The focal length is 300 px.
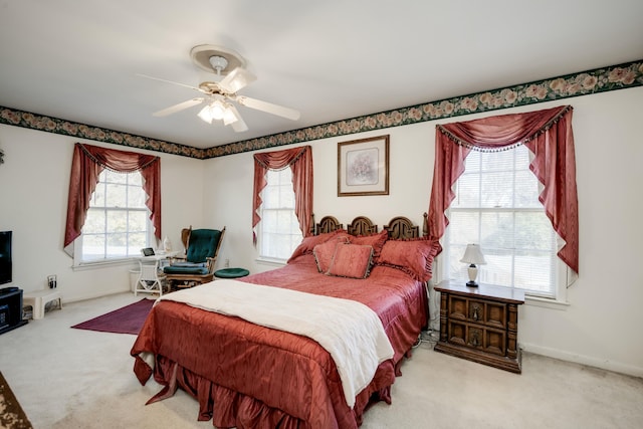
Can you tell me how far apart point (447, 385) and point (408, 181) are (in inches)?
83.2

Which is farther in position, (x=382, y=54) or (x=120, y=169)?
(x=120, y=169)

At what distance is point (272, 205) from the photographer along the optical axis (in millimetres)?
4934

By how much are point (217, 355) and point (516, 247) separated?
286cm

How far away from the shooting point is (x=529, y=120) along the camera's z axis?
2824 mm

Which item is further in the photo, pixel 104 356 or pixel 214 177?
pixel 214 177

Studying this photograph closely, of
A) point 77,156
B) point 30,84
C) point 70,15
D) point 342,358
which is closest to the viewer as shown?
point 342,358

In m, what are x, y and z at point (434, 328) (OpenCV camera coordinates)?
(1.25, 1.25, 3.34)

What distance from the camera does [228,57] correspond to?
2367 millimetres

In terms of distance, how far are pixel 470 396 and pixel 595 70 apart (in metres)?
2.89

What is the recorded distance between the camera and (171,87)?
118 inches

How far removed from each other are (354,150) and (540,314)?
267 cm

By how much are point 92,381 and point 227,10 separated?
2.85m

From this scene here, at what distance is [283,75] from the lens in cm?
272

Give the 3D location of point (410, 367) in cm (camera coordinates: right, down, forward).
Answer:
(76, 130, 258)

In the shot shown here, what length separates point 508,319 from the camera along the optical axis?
2.57m

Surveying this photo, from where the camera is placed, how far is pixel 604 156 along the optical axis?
2590 mm

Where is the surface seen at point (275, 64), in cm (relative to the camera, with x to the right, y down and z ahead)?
(-38, -125, 252)

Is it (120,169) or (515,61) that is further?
(120,169)

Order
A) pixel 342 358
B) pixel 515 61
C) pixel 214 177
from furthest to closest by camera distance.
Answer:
pixel 214 177 → pixel 515 61 → pixel 342 358

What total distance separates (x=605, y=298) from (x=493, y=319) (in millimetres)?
942

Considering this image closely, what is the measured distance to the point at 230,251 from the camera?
17.8 ft

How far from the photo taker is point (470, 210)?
3227 millimetres
